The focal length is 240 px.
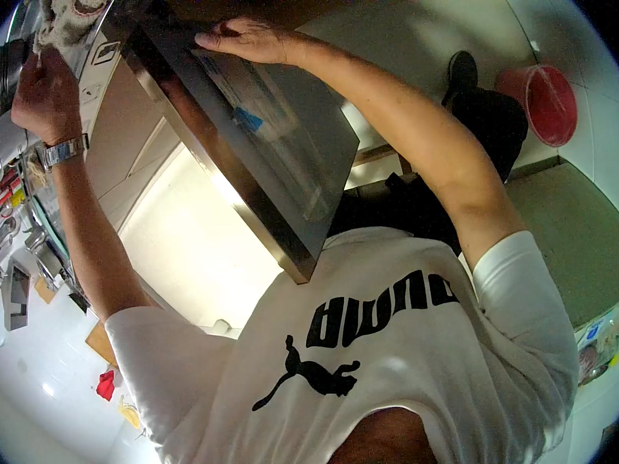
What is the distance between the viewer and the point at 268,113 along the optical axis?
0.988 feet

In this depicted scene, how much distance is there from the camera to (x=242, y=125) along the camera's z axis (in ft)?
0.886

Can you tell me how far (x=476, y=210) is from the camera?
0.593 feet

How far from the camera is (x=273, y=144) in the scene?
11.77 inches

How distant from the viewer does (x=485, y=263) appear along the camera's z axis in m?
0.162

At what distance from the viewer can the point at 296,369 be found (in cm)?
20.8

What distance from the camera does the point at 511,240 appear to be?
0.145 metres

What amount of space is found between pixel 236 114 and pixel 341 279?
25.6cm

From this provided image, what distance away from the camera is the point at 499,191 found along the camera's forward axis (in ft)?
0.559

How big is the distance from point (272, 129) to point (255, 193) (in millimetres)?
103

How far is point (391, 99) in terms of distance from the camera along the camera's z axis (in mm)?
197

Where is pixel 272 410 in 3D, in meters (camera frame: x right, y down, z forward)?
(-0.033, 0.169, 0.177)

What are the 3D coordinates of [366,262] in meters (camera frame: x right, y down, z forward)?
(0.081, 0.042, 0.330)

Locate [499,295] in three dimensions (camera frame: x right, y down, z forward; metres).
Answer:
(0.157, 0.050, 0.144)

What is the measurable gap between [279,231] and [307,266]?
0.203 ft
